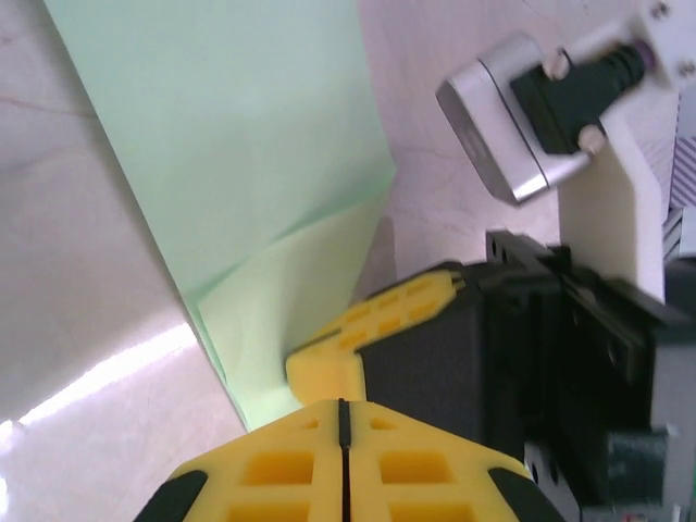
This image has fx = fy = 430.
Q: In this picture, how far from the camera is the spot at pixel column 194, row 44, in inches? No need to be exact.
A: 4
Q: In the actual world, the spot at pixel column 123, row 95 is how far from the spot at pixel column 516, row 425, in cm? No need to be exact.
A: 14
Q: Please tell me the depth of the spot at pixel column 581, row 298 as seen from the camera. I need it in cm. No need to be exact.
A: 11
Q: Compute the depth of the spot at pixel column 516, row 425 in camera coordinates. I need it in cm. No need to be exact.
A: 12
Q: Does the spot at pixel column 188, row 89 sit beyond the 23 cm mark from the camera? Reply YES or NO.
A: NO.
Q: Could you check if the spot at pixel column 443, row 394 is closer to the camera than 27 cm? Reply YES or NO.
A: YES.
